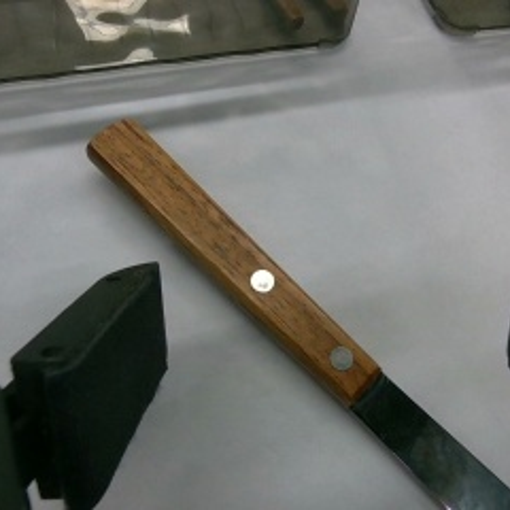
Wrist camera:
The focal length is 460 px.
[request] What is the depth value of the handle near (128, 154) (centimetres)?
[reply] 12.5 cm
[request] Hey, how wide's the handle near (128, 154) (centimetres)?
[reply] 1.4 cm
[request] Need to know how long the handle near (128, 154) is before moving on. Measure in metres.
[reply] 0.098 m
